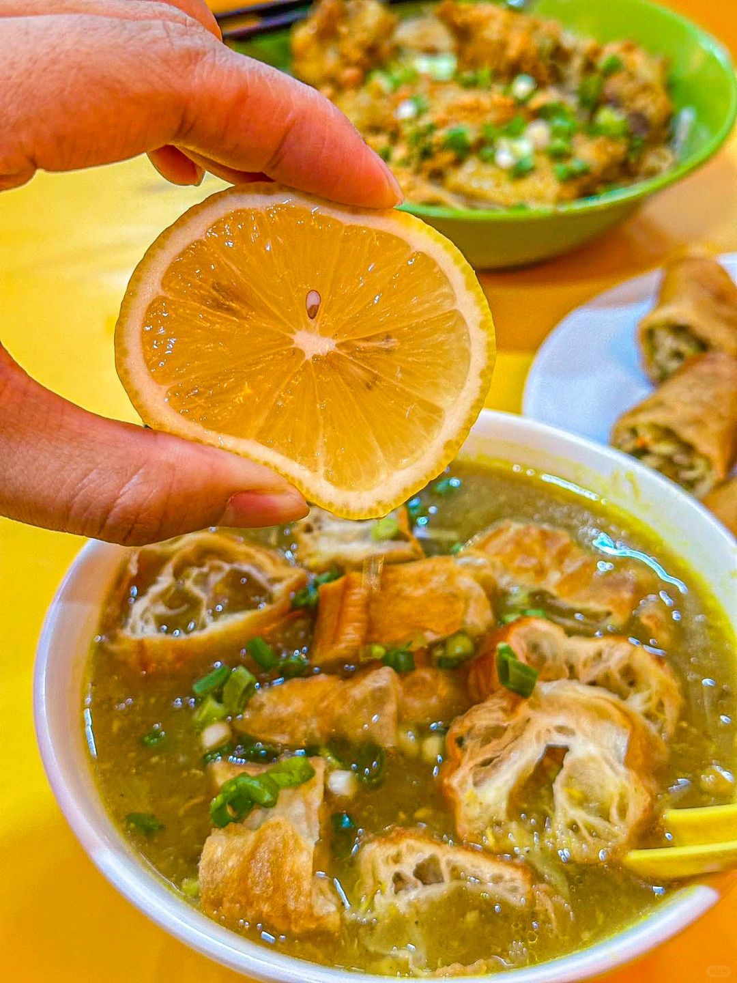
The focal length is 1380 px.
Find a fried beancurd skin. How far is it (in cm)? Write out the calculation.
Pixel: (576, 781)
Edge pixels: (446, 761), (656, 779)
Size in pixels = √((656 - 446)² + (779 - 761)²) = 211 px
Real size ≈ 3.6 cm
Depth = focal length · real size / size in pixels = 1380 · 3.6 / 211 = 23.5 cm
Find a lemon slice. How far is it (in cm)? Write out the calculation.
Pixel: (310, 343)
Edge pixels: (129, 284), (484, 399)
Size in pixels = √((484 - 129)² + (399 - 284)²) = 373 px
Real size ≈ 6.1 cm
Depth = focal length · real size / size in pixels = 1380 · 6.1 / 373 = 22.6 cm
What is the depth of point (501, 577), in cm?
27.6
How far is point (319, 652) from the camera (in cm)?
26.1
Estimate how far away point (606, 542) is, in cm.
28.5
